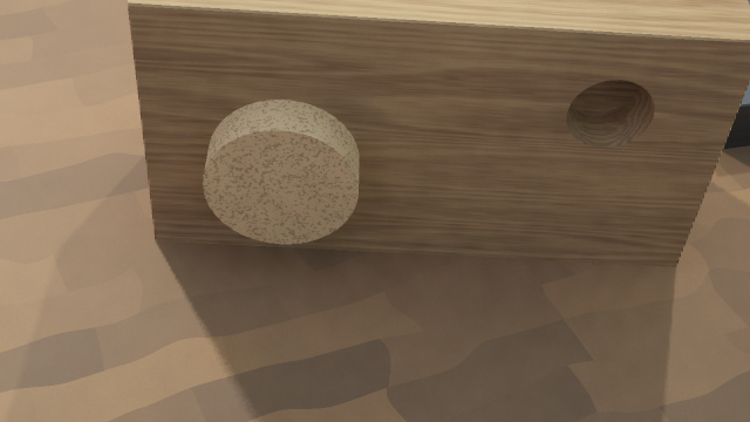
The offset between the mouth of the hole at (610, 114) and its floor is 0.016 m.
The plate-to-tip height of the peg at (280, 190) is 0.013 m.
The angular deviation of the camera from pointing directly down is 46°.
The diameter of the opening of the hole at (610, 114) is 0.024 m.
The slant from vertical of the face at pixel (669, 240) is 0°.
